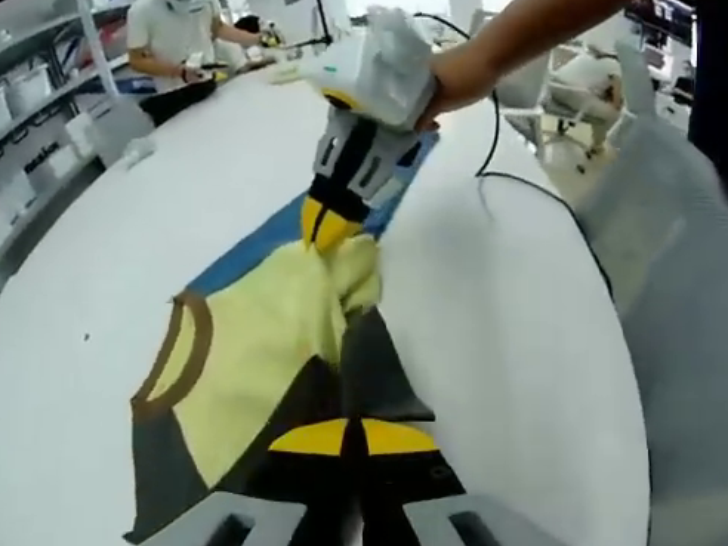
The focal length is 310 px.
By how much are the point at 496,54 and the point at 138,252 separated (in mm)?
497

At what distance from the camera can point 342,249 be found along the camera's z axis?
278 millimetres

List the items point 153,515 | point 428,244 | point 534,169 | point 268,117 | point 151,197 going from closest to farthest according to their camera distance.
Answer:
1. point 153,515
2. point 428,244
3. point 534,169
4. point 151,197
5. point 268,117

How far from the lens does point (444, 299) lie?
10.46 inches

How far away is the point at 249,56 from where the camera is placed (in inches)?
63.81

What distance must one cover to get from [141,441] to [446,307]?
0.950 feet

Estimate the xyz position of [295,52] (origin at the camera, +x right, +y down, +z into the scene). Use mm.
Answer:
(-408, -1391, 1594)

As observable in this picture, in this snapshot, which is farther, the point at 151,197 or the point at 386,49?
the point at 151,197

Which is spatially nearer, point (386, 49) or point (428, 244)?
point (386, 49)

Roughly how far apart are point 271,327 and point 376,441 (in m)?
0.19

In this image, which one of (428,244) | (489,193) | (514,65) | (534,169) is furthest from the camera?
(534,169)

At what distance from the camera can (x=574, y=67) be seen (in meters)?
1.47

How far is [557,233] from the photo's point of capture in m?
0.31

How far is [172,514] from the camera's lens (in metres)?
0.15

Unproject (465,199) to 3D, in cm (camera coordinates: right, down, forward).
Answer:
(12.4, -9.0, 36.4)

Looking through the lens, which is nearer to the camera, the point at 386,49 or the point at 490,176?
the point at 386,49

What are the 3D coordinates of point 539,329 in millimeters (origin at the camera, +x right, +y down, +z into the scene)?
(149, 46, 234)

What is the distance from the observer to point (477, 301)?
0.26 m

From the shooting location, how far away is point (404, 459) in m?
0.08

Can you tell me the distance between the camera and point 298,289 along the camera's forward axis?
0.26 metres

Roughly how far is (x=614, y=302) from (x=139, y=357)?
0.50m

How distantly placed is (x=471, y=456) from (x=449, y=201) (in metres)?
0.28

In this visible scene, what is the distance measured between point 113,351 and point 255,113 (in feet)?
2.40
